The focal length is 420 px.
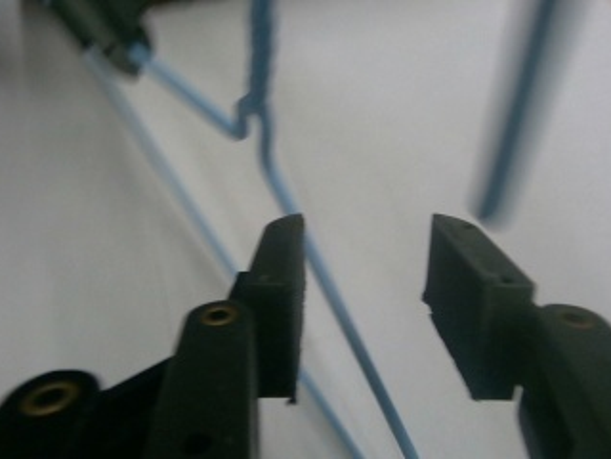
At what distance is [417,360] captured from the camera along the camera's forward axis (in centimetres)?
21.0

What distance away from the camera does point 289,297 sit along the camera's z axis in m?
0.076

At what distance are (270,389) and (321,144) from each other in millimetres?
212

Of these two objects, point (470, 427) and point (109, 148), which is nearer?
point (470, 427)

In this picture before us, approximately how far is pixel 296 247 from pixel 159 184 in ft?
0.645

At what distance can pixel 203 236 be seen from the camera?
0.246 metres

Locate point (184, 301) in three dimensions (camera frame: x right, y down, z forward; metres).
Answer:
(-0.065, 0.039, 0.230)

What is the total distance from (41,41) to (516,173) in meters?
0.355

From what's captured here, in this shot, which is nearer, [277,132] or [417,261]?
[417,261]

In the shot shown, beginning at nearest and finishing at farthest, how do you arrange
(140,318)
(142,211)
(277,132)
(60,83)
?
(140,318) < (142,211) < (277,132) < (60,83)

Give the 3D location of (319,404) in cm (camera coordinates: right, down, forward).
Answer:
(0.7, 8.6, 20.3)

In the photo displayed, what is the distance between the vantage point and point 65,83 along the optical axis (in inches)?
11.92

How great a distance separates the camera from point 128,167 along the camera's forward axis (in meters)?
0.270

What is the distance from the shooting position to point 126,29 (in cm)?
23.1

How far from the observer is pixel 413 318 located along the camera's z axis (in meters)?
0.220

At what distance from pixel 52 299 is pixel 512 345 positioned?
238 mm

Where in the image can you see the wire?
(308, 240)

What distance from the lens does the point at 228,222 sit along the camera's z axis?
0.249m
